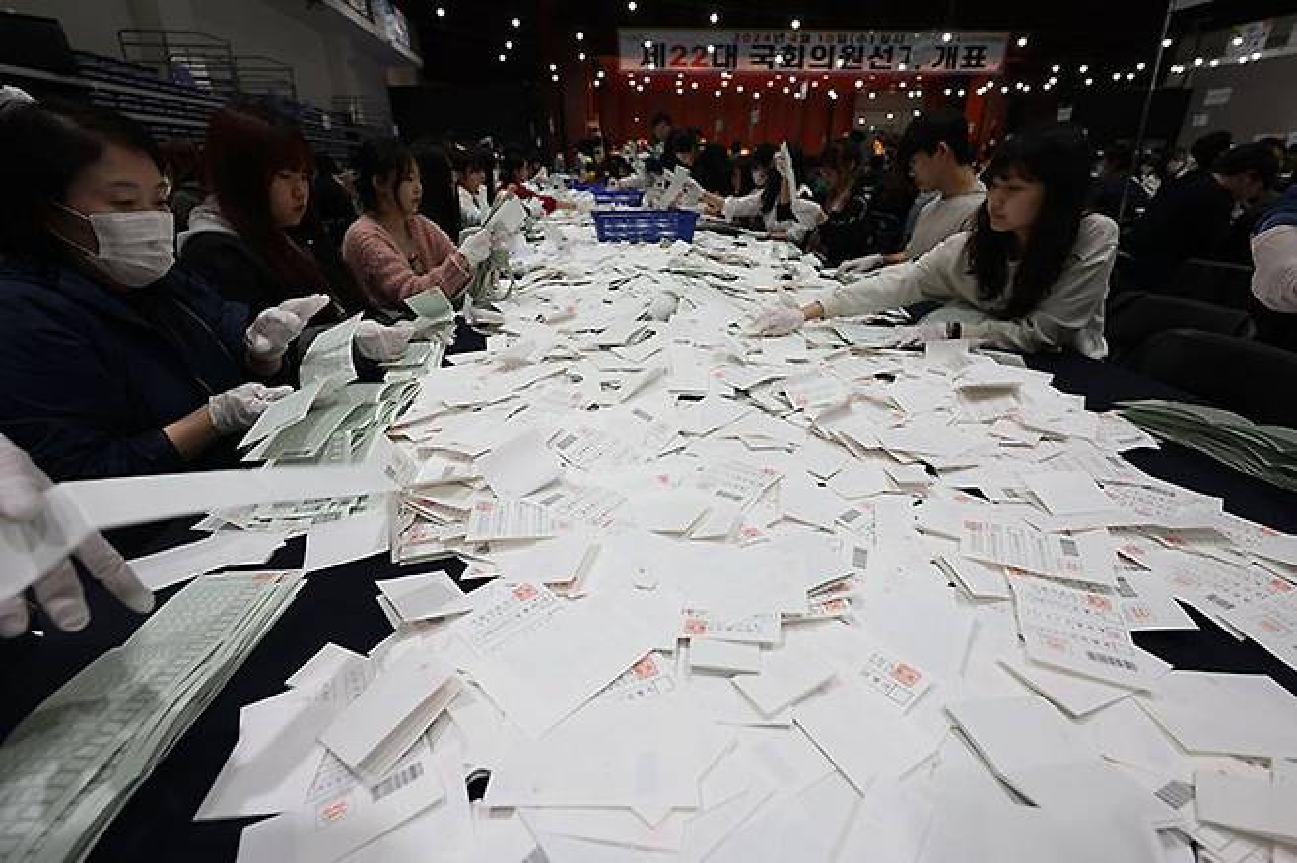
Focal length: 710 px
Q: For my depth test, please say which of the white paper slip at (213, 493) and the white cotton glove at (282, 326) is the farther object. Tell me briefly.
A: The white cotton glove is the farther one.
